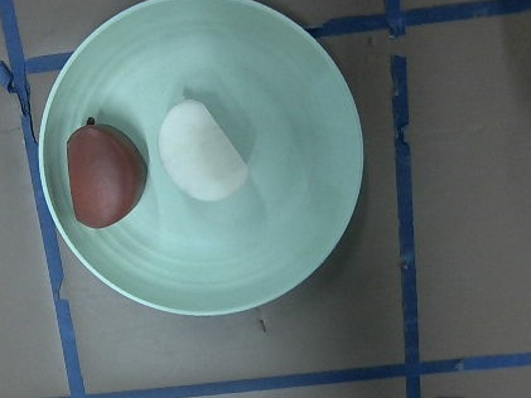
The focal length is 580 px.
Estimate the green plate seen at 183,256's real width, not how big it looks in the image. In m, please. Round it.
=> Around 0.20 metres
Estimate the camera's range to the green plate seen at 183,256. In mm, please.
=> Around 396 millimetres
